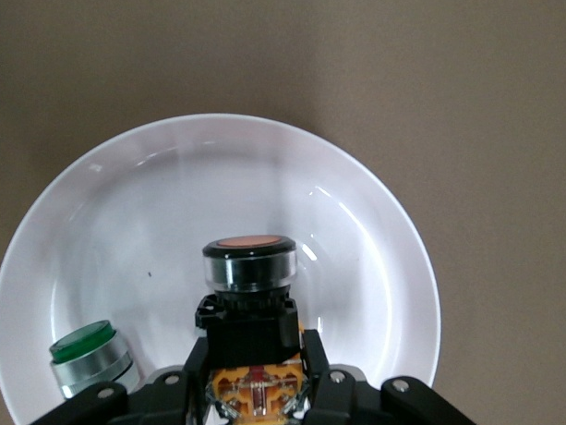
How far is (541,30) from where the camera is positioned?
15.8 centimetres

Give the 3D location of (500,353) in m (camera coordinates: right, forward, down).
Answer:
(0.106, 0.171, 0.069)

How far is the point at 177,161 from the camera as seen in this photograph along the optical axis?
0.15 m

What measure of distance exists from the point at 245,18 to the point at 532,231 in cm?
16.2

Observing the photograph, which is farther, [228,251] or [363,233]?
[363,233]

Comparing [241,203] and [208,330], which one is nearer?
[208,330]

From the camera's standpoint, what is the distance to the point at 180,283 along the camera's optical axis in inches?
6.29

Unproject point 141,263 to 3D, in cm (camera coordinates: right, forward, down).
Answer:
(-6.3, 15.8, 2.3)

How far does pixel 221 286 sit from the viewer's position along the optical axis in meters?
0.13

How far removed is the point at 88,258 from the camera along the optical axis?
15.5cm

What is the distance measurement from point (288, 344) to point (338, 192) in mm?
65

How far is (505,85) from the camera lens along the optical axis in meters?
0.16

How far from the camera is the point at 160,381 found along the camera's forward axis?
0.377ft

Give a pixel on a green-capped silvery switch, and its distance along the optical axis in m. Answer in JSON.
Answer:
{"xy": [85, 353], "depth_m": 0.134}

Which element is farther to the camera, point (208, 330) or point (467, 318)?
point (467, 318)

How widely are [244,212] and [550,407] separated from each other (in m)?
0.18

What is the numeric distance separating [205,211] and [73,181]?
5.3 centimetres

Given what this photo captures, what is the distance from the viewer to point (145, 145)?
5.59 inches
